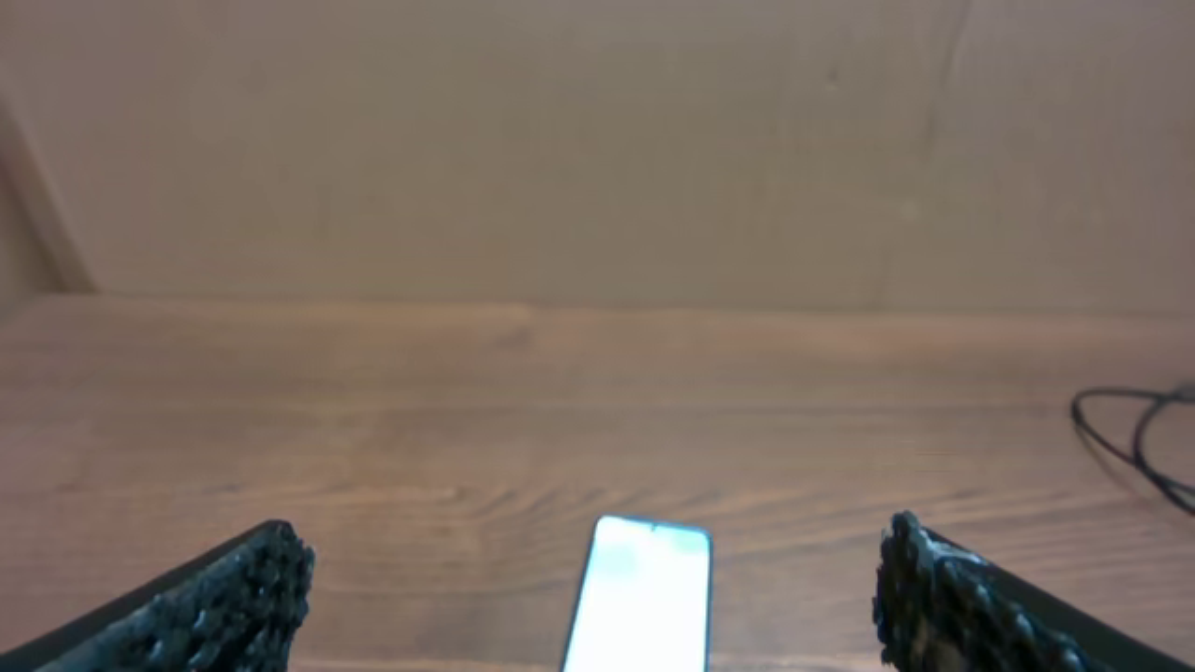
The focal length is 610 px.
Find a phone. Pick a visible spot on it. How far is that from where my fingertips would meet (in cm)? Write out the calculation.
Where the fingertips would meet: pixel (592, 551), depth ≈ 9.5 cm
Phone: pixel (641, 622), depth ≈ 33.7 cm
Ahead = object depth - fingertip depth = 33.7 - 9.5 = 24.2 cm
Right of the fingertips ≈ 2.5 cm
Down from the fingertips ≈ 12.5 cm
Distance = √(ahead² + right² + down²) = √(24.2² + 2.5² + 12.5²) = 27.4 cm
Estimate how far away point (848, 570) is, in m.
0.378
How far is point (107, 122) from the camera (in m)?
0.533
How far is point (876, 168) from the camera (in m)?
0.567
